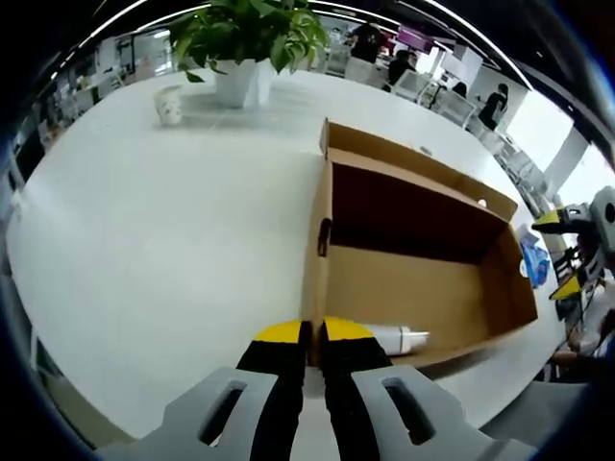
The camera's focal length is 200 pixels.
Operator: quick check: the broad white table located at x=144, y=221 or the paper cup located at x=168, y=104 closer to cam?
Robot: broad white table
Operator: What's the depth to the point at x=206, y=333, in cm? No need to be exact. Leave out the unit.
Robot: 15
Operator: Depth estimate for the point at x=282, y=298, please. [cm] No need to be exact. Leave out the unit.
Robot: 19
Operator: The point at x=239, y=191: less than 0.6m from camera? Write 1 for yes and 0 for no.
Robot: 1
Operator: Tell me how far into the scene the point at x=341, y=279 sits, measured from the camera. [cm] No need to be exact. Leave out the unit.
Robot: 19
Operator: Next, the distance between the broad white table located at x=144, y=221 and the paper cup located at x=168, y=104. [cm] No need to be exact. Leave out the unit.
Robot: 28
